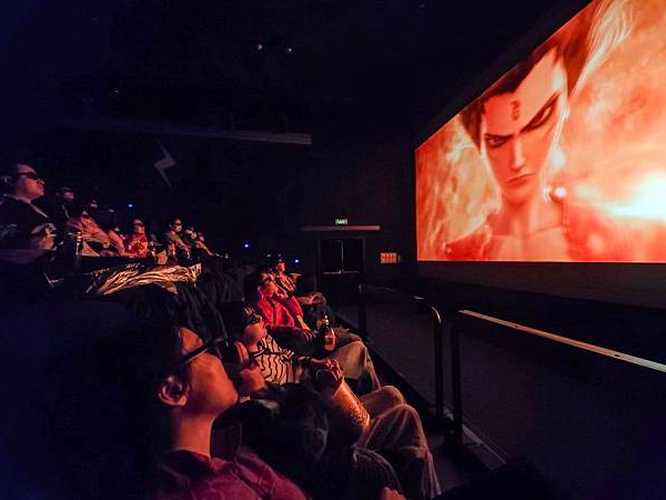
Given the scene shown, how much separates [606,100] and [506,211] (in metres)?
1.27

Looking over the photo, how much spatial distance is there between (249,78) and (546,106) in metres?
3.50

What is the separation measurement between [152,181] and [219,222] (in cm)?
121

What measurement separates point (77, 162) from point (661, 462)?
240 inches

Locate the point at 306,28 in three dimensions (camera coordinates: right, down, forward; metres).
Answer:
(-0.28, -2.44, 3.33)

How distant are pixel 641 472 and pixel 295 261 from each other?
5.05 meters

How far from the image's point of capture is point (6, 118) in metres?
3.28

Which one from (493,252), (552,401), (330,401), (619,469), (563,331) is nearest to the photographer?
(330,401)

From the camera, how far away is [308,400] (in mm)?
920

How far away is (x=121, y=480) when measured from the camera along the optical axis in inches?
22.2

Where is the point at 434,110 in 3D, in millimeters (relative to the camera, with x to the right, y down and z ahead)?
(1692, -2312, 4942)

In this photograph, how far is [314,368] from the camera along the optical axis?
1382mm

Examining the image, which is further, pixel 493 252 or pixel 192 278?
pixel 493 252

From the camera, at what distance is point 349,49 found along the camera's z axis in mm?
3668

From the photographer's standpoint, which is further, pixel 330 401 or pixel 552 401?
pixel 552 401

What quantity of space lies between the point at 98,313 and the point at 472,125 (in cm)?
434

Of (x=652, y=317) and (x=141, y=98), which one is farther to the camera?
(x=141, y=98)

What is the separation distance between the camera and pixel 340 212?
6182 millimetres

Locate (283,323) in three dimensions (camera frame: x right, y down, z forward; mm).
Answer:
(-382, 576, 2359)

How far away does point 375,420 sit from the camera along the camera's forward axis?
1176 millimetres

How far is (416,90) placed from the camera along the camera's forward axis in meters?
4.58

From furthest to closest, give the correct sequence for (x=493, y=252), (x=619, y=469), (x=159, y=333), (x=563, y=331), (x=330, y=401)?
(x=493, y=252)
(x=563, y=331)
(x=619, y=469)
(x=330, y=401)
(x=159, y=333)

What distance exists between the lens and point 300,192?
19.8 feet
